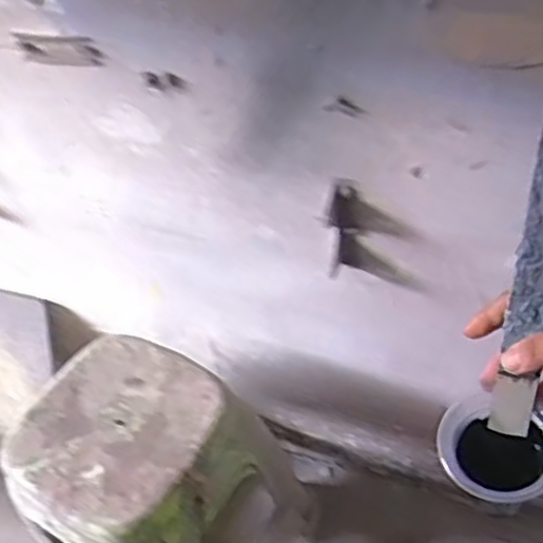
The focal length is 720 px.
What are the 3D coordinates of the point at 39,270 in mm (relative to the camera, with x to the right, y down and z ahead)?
(-420, 0, 1359)

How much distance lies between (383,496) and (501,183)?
907 millimetres

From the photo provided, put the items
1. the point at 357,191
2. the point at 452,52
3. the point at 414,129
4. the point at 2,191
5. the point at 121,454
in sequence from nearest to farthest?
the point at 452,52
the point at 414,129
the point at 357,191
the point at 121,454
the point at 2,191

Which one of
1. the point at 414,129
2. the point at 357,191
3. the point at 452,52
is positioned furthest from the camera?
the point at 357,191

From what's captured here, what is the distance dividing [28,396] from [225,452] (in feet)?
2.128

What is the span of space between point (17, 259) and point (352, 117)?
772 millimetres

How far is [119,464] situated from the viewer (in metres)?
1.045

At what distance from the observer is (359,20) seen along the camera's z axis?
74.3 cm

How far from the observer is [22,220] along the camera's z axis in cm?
125.5

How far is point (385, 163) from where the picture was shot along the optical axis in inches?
34.41

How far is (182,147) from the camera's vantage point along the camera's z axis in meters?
0.972

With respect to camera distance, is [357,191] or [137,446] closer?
[357,191]

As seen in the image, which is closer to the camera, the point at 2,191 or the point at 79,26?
the point at 79,26

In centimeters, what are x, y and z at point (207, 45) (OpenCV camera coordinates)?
(-7.0, -25.2, 82.9)

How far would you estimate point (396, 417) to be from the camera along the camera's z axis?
4.403 ft

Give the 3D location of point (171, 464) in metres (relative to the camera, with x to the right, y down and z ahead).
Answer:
(-0.142, 0.276, 1.030)

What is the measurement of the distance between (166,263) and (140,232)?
0.235 feet

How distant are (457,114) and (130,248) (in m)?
0.619

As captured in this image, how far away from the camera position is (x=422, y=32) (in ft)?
2.376

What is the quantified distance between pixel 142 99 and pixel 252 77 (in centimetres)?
16.3

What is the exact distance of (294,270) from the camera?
1.097 metres

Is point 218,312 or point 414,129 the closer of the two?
point 414,129

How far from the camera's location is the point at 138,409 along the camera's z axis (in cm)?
109.9
